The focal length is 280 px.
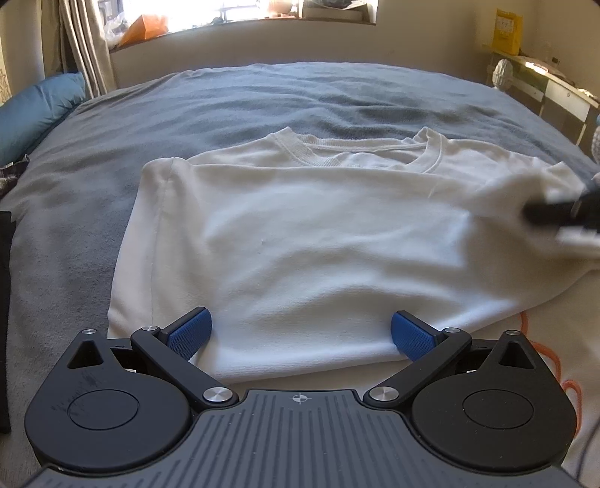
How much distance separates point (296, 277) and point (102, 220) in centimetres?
19.8

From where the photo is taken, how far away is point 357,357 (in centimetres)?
13.5

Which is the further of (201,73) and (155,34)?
(155,34)

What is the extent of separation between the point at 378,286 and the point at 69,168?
43.8 cm

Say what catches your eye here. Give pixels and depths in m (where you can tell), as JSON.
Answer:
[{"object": "white sweatshirt", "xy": [300, 240], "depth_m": 0.187}, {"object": "grey-blue blanket", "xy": [262, 109], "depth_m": 0.379}, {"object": "cluttered sunlit windowsill", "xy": [243, 17]}, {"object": "blue pillow", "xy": [33, 112]}, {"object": "desk", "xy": [551, 86]}]

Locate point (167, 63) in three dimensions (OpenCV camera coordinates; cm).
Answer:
(-69.4, -95.8, 111.9)

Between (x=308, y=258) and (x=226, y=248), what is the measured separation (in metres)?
0.055

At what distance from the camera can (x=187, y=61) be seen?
1.138m

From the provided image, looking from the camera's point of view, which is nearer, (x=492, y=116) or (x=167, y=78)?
(x=492, y=116)

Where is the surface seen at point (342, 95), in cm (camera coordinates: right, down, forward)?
(7.0, -25.4, 42.2)

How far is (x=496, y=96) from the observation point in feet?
1.984

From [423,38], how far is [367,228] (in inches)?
63.69

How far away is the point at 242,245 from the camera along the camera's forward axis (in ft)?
0.603

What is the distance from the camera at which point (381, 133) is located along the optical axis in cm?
32.4

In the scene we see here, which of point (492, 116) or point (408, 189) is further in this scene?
point (492, 116)

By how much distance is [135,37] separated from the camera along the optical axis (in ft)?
3.270

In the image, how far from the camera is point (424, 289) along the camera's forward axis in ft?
0.531

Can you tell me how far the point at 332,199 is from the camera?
0.711 ft
